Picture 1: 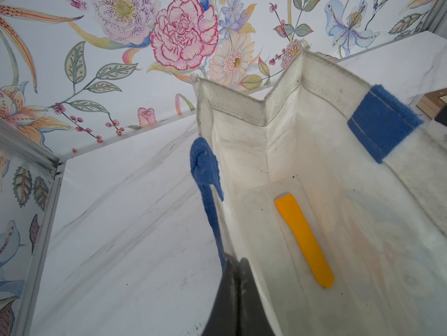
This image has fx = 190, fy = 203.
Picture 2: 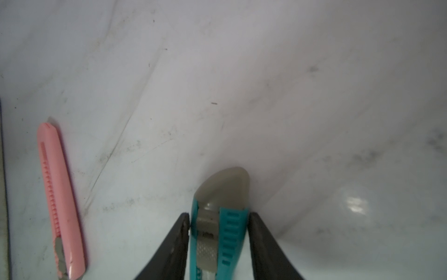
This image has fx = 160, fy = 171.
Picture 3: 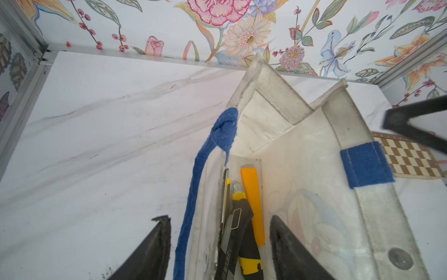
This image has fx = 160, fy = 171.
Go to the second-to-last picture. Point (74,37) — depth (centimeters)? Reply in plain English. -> That's 12.6 cm.
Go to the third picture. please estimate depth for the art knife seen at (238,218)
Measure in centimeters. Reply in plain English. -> Depth: 26.0 cm.
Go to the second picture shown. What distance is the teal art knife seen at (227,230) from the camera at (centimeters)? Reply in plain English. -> Maybe 8.3 cm.
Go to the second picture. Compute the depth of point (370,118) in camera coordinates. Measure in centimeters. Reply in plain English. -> Maybe 7.2 cm.
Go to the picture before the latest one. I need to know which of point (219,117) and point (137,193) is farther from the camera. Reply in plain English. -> I think point (137,193).
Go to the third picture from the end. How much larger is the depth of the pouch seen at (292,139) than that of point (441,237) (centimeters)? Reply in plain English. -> The pouch seen at (292,139) sits 13.9 cm further back.
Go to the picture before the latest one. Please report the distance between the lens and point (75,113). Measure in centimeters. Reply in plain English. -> Looks like 13.6 cm.
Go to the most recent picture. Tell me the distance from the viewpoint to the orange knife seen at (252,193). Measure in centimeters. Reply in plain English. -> I'd say 30.5 cm.
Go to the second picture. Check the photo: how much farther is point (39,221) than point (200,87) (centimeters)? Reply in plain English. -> 8.3 cm farther.
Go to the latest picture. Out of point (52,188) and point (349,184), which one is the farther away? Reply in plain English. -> Looks like point (52,188).
